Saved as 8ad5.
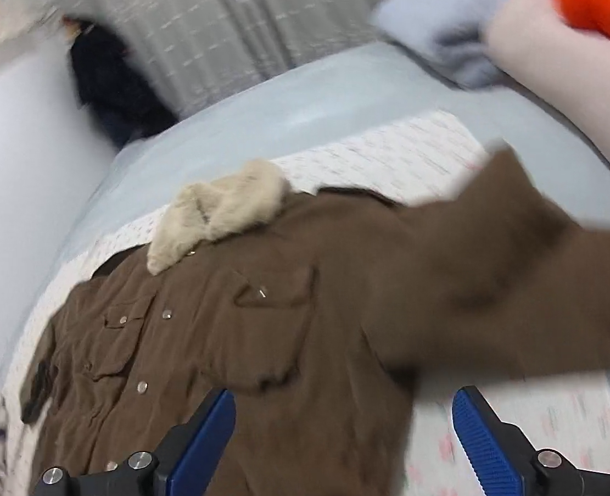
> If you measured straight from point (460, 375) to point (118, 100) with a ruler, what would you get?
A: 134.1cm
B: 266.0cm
B
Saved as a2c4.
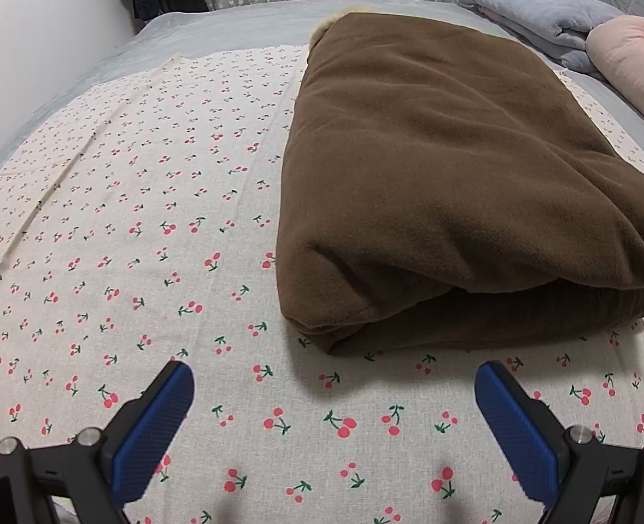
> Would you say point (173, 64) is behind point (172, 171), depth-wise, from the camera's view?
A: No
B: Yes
B
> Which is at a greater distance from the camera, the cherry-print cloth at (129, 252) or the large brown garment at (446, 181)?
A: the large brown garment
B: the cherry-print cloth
B
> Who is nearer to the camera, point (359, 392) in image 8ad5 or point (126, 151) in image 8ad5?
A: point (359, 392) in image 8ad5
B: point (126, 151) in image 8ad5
A
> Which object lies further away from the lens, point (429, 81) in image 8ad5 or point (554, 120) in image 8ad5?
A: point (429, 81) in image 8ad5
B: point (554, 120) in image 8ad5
A
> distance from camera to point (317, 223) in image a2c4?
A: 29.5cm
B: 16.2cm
B
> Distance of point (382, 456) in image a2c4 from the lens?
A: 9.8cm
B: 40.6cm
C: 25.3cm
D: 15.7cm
D
